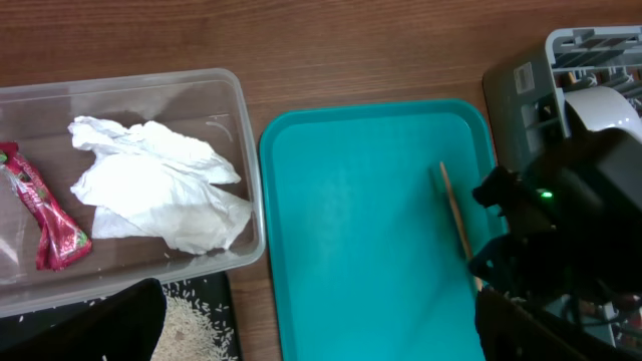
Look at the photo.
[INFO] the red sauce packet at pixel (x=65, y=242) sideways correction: left 10 in
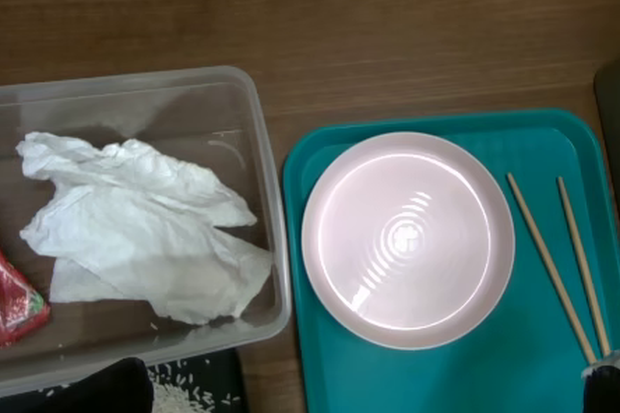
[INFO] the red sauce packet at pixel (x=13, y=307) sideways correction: left 10 in
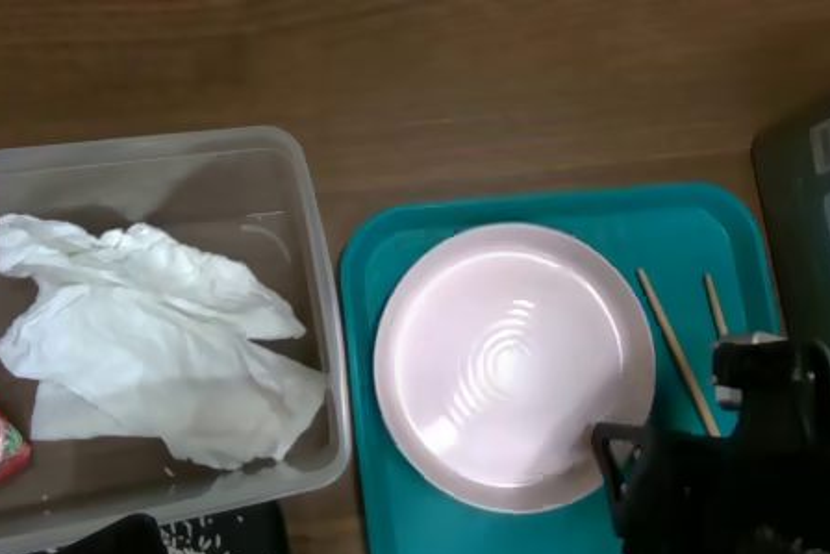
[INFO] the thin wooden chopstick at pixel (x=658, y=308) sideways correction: right 6 in
